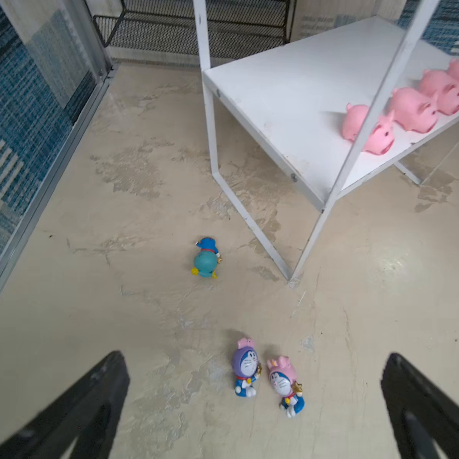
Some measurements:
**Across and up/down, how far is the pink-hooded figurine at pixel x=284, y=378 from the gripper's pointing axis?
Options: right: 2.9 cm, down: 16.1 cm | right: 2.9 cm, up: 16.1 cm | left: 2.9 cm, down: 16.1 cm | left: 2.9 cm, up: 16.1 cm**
right: 2.9 cm, down: 16.1 cm

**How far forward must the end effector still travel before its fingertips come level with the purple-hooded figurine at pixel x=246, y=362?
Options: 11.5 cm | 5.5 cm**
11.5 cm

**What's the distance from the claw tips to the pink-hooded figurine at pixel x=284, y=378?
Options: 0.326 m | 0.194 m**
0.194 m

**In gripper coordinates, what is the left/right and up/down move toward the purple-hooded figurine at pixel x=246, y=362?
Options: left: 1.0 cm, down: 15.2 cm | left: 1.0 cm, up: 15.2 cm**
left: 1.0 cm, down: 15.2 cm

